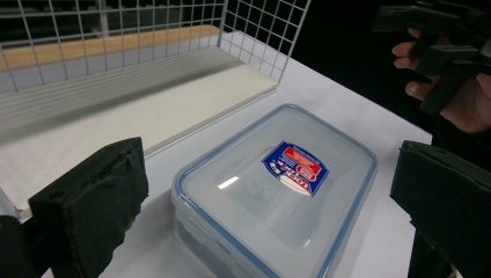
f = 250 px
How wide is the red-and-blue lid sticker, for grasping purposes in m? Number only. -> 0.051
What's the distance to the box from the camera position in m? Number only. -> 0.194
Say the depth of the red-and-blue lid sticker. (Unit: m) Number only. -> 0.225
